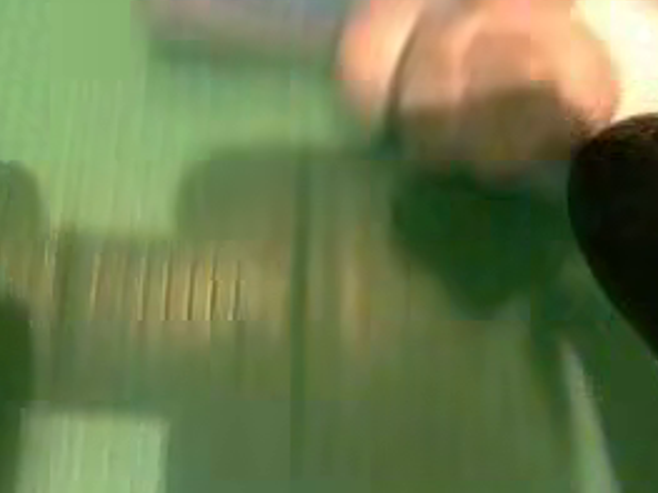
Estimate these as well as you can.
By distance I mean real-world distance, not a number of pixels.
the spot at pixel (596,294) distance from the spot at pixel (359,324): 26 millimetres
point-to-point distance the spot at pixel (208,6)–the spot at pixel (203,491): 54 millimetres
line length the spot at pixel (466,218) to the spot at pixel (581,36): 26 millimetres
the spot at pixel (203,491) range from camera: 113 millimetres
